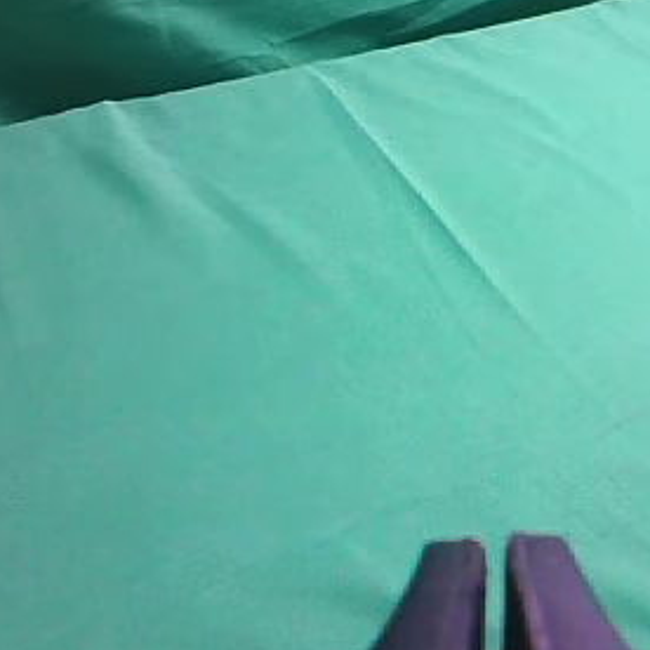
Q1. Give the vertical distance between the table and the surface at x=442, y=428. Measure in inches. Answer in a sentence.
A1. Relative to the table, the height of the surface at x=442, y=428 is 0.0 inches.

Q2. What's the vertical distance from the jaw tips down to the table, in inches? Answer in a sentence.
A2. To bring its tips level with the table, the hand must descend 10.6 inches.

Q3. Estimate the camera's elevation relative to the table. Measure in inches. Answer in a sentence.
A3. The camera is 14.6 inches above the table.

